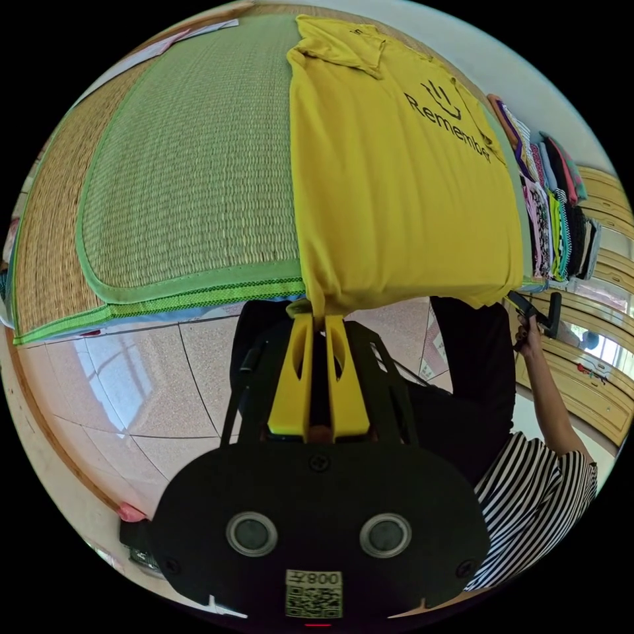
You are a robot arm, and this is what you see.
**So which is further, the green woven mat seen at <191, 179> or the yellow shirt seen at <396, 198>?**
Farther: the yellow shirt

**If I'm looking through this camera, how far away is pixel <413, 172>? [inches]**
9.1in.

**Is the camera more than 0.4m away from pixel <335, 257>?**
No.

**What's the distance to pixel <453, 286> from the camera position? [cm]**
Around 32.4cm.

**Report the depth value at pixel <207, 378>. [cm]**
Estimated at 101.7cm.

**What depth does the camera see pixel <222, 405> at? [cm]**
Maybe 109.5cm.

